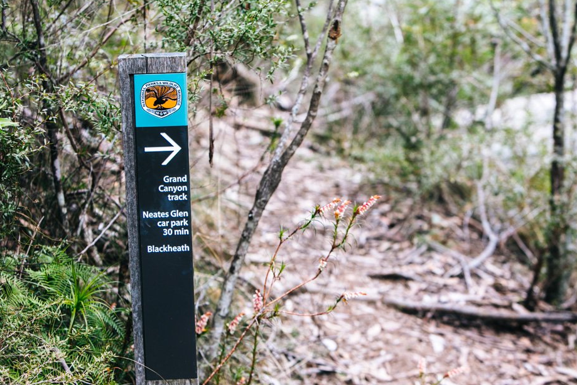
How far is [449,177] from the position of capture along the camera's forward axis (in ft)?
20.3

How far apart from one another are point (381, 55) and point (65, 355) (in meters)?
6.47

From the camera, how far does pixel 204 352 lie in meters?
2.84

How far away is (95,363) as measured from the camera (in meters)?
2.10

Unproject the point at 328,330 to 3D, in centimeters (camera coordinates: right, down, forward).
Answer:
(35, 118, 418)

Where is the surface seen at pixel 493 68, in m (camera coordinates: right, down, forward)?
(3.31, -2.00, 7.78)

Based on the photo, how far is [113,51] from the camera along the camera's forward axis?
3.26m

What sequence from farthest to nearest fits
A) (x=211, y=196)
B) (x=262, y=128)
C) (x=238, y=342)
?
(x=262, y=128) → (x=211, y=196) → (x=238, y=342)

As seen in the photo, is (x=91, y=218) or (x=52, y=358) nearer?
(x=52, y=358)

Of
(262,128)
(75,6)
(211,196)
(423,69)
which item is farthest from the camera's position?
(262,128)

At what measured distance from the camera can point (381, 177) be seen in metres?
6.78

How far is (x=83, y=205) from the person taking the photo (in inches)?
118

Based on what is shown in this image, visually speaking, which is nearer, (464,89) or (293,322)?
(293,322)

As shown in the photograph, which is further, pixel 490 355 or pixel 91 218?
pixel 490 355

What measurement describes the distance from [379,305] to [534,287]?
157 cm

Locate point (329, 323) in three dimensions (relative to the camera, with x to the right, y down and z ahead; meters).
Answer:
(0.36, 1.15, 4.27)

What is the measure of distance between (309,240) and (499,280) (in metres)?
2.14

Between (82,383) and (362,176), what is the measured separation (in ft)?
17.7

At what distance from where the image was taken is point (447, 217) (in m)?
6.63

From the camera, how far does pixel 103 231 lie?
2.73m

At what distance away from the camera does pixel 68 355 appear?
7.45 feet

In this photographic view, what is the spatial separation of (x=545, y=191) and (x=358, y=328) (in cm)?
269

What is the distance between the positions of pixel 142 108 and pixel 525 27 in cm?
670
